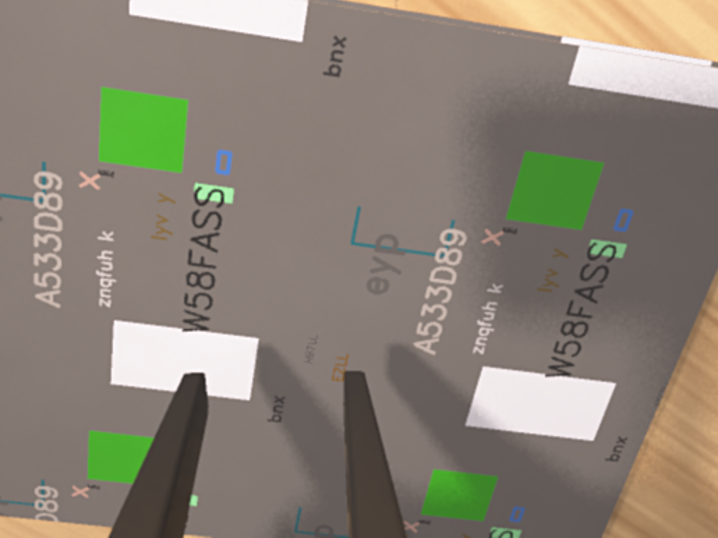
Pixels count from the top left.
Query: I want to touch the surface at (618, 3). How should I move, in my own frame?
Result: right by 7.5 centimetres, up by 6.8 centimetres, forward by 4.6 centimetres
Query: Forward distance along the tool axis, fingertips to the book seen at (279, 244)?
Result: roughly 3.2 centimetres
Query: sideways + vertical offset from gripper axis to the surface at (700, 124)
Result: right by 9.2 centimetres, up by 4.4 centimetres
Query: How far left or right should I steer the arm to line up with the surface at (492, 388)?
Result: right by 5.3 centimetres
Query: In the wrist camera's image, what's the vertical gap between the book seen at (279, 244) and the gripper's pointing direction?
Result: up by 1.6 centimetres
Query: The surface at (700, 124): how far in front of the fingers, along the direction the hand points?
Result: roughly 3.4 centimetres
